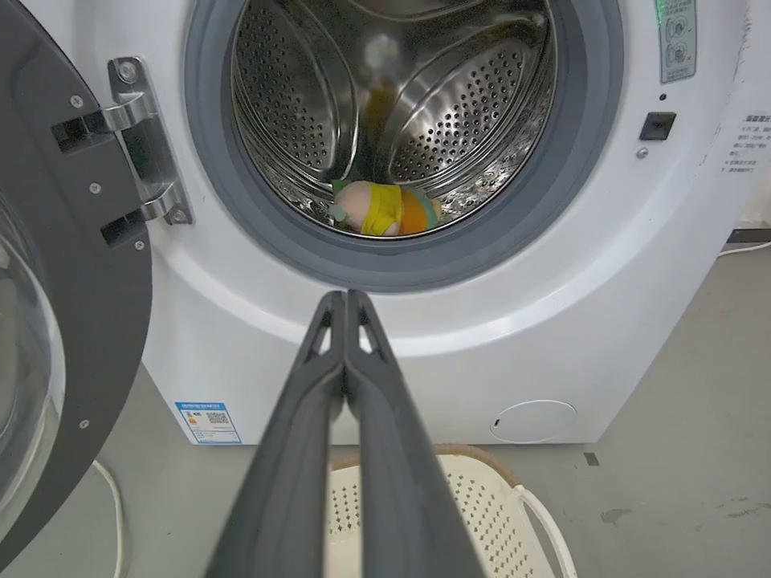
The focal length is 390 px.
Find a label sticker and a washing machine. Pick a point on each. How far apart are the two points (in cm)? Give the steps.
Label sticker: pixel (757, 129), depth ~ 28.2 cm
Washing machine: pixel (104, 145), depth ~ 27.4 cm
Difference in the image plane ~ 48.5 cm
Depth difference = 28.2 - 27.4 = 0.8 cm
Distance = sqrt(difference in the image plane**2 + depth difference**2) = sqrt(48.5**2 + 0.8**2) = 48.5 cm
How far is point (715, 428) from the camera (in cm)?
59.9
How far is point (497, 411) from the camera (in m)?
0.519
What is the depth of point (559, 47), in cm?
30.2
